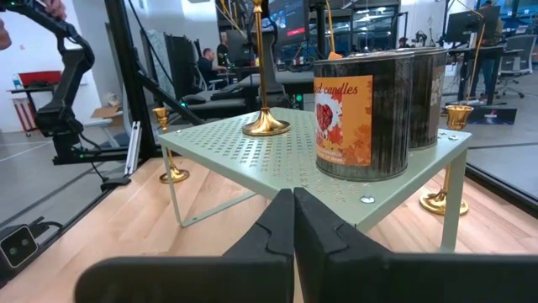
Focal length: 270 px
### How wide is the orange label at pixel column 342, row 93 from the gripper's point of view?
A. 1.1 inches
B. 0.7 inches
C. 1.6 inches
C.

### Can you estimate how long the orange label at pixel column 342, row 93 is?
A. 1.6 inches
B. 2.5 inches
B.

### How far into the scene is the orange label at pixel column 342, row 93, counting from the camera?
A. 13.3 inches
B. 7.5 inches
B.

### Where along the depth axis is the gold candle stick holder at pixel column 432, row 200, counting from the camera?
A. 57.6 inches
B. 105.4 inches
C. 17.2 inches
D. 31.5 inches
C.

